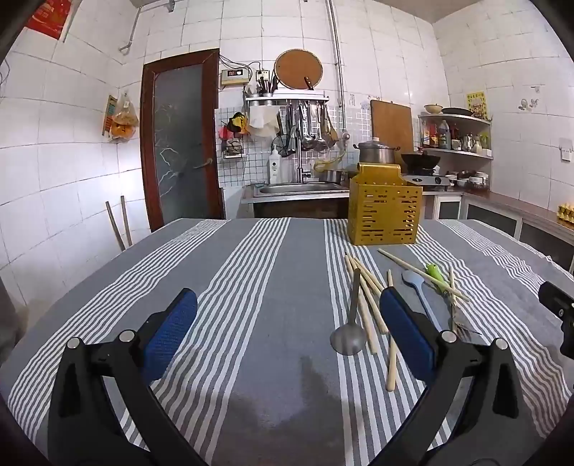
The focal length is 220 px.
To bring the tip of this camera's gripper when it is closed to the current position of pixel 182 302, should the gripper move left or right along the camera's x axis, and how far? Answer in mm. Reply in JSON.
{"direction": "left", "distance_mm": 47}

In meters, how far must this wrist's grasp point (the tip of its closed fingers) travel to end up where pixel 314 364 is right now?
0.106

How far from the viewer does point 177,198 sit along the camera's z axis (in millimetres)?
1572

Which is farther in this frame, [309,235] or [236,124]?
[236,124]

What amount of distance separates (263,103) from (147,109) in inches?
36.86

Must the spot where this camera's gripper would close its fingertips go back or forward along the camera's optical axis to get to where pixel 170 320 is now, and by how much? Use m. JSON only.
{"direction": "back", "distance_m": 0.054}

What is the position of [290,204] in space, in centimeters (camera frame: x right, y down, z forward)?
(2.0, -12.4, 115.7)

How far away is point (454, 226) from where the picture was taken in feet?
1.667

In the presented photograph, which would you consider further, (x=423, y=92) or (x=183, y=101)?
(x=423, y=92)

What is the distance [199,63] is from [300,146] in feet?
3.478

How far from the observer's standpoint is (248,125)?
1.326 m

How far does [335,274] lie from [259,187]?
1117mm

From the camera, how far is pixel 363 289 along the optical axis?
0.289m

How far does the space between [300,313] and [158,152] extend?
1709 mm

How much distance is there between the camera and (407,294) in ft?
0.869

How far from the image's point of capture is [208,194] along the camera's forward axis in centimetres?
158.3

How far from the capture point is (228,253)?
16.73 inches

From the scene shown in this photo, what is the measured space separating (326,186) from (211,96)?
1.070 meters

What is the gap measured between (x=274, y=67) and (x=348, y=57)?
2.114 ft

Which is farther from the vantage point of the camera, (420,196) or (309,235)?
(309,235)

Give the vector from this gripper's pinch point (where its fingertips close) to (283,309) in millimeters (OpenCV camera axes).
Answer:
(-4, 65, 130)

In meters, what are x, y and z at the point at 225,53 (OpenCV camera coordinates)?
(-0.475, -1.346, 1.257)

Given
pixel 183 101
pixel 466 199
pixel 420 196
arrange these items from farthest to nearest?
pixel 183 101 → pixel 466 199 → pixel 420 196

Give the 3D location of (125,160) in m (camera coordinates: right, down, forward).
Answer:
(-1.302, -0.550, 1.380)

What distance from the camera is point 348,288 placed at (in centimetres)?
30.0

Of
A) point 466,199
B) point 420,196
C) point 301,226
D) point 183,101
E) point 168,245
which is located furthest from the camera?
point 183,101

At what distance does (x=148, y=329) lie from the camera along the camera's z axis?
6.6cm
